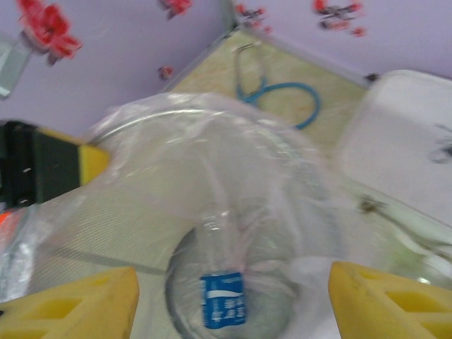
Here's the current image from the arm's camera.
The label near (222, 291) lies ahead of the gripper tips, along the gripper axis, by 20.4 centimeters.
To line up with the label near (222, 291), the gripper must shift left.
